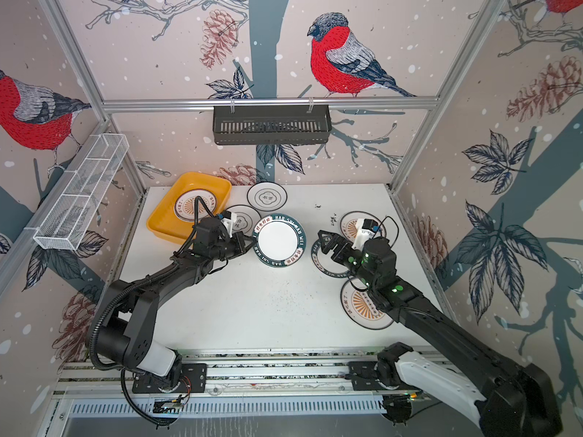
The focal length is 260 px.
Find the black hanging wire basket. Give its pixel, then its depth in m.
(310, 124), 0.950 m
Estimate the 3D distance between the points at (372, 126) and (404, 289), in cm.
69.5
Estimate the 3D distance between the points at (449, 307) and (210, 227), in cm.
87.8
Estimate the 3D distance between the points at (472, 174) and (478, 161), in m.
0.043
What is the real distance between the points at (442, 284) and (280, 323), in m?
0.625
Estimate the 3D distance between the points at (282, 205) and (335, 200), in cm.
24.2
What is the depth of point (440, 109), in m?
0.947
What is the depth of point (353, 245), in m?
0.705
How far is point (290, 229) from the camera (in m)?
0.887
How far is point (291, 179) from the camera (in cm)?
124.2
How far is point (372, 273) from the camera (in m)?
0.621
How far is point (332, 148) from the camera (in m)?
1.120
